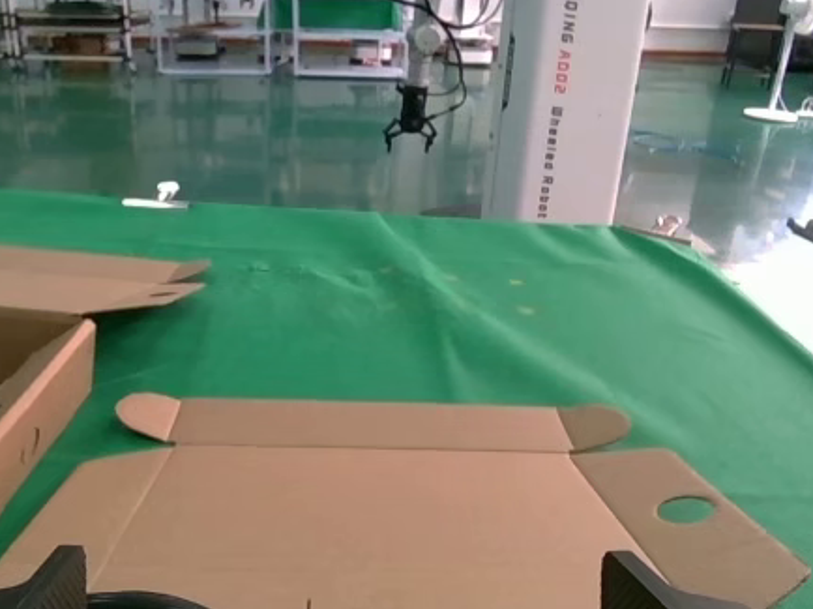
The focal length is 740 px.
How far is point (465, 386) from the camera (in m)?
0.505
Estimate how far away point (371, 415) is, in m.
0.457
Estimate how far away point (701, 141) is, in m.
3.548
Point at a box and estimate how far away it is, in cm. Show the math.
Position in the image: (443, 534)
Edge pixels: (80, 467), (793, 589)
Apparent size = sqrt((793 - 80)^2 + (589 - 467)^2) = 723 px
Actual size: about 34.0 cm
Depth = focal length * actual size / apparent size = 740 * 34.0 / 723 = 34.8 cm
